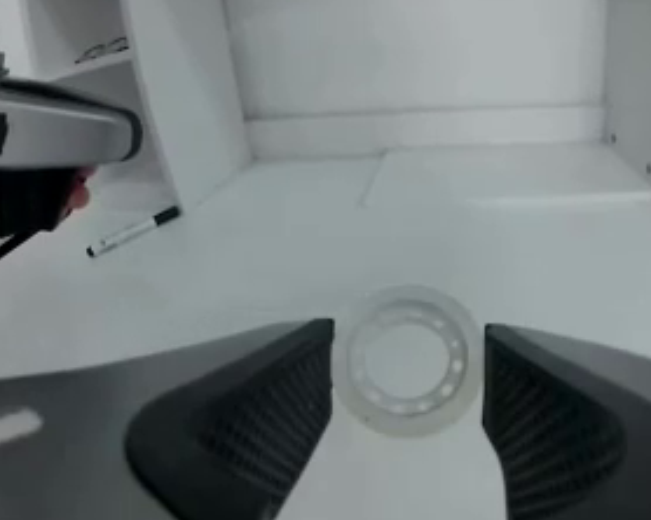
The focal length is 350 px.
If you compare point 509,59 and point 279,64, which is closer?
point 509,59

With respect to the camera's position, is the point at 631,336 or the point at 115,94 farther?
the point at 115,94

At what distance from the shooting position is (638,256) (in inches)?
11.20

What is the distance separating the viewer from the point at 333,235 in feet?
1.471

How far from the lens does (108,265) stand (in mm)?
481

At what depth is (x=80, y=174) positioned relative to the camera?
0.201 m

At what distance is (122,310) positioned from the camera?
0.401m

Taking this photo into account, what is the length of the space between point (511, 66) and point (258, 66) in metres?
0.478

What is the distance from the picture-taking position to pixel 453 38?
1.563 ft

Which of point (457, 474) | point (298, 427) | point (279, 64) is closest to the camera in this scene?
point (298, 427)

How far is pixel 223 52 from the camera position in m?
0.587

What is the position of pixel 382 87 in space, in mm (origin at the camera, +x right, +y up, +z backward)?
(95, 303, -570)

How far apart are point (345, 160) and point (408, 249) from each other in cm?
30.2

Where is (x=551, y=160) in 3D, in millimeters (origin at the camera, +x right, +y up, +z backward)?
(347, 140, -456)

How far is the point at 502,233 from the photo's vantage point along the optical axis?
0.375 meters

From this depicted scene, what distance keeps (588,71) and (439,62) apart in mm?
271

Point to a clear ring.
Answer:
(403, 366)
